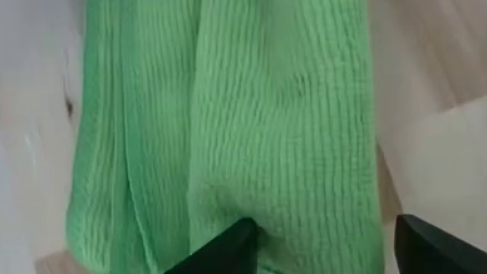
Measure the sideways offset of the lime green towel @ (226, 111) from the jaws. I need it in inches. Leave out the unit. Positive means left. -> 1.1
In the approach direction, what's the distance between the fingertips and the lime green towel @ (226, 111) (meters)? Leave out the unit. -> 0.015
